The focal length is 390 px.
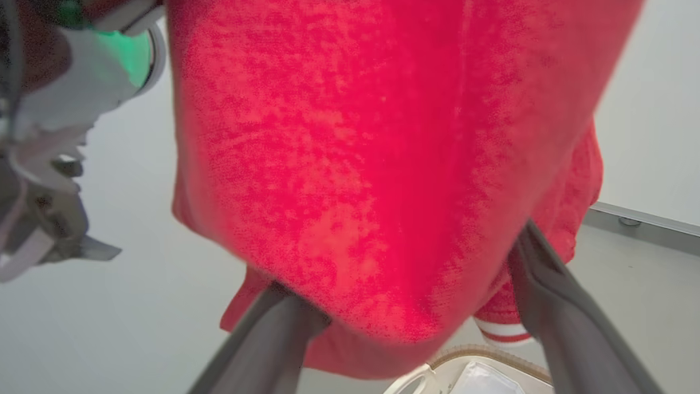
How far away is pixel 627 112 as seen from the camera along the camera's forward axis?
20.10 inches

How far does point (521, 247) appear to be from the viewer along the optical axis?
0.287 feet

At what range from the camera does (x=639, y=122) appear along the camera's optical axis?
0.506 metres

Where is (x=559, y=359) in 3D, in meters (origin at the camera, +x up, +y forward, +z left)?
(-0.031, 0.068, -0.039)

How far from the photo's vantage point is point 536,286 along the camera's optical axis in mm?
79

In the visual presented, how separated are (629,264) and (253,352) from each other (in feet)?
2.384

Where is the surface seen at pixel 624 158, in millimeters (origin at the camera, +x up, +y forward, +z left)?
(60, 550, -429)

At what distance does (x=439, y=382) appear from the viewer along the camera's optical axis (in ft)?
1.422

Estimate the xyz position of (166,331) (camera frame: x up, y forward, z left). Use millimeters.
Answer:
(-177, 554, 238)

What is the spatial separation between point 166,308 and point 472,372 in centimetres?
39.6

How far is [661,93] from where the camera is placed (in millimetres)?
465

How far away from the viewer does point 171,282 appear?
21.35 inches

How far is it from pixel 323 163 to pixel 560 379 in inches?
2.45

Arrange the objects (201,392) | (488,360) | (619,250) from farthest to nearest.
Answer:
(619,250) > (488,360) > (201,392)

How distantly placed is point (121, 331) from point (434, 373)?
1.299 feet

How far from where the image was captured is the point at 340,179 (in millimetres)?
83

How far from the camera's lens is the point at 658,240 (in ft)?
2.016

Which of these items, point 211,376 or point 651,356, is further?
point 651,356

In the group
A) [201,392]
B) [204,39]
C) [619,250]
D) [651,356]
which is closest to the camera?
[201,392]

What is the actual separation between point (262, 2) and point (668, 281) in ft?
2.375

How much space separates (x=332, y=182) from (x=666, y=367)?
612 millimetres

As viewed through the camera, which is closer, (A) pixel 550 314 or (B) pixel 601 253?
(A) pixel 550 314
